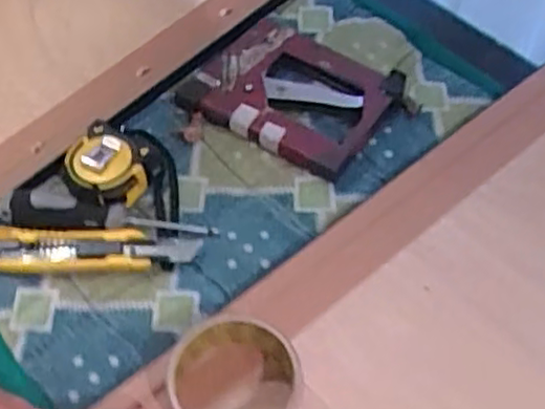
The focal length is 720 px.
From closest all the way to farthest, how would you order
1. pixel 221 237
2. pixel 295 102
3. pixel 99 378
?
pixel 99 378, pixel 221 237, pixel 295 102

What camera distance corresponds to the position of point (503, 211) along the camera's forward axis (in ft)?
1.890

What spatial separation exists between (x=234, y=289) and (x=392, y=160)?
175mm

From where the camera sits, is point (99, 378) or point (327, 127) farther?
point (327, 127)

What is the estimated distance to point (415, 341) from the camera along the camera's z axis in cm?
51.4

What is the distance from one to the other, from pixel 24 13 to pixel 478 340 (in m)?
0.486

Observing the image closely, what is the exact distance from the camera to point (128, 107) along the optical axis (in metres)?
0.626

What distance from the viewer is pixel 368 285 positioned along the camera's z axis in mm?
539

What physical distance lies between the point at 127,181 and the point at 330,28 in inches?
10.47

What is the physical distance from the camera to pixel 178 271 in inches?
21.66

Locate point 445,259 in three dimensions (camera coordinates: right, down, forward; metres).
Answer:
(0.132, 0.042, 0.551)

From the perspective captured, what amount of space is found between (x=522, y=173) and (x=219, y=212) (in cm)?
24.9

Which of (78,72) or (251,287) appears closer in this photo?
(251,287)

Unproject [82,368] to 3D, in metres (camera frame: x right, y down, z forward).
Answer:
(-0.136, 0.117, 0.513)

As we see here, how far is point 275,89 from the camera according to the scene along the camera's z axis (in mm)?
637

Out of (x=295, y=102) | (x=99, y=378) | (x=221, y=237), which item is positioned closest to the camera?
(x=99, y=378)

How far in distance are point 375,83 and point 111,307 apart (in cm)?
29.5

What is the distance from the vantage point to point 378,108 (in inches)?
24.66

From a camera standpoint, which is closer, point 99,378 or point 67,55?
point 99,378

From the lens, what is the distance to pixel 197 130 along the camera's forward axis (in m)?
0.626

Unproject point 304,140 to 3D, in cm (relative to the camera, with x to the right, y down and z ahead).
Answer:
(2.6, -5.3, 59.5)

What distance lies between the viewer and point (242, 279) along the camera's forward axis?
55.2 cm

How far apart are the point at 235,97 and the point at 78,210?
17.1 cm
